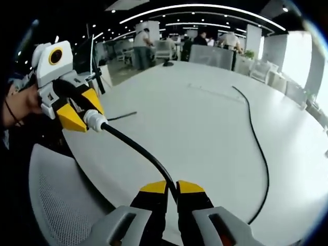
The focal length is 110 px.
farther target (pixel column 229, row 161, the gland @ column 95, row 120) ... pixel column 229, row 161
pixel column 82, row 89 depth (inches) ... 4.8
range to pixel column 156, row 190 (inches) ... 3.1
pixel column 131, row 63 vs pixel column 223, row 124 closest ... pixel column 223, row 124
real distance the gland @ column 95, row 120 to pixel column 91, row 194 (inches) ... 9.4
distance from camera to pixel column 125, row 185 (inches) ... 8.4
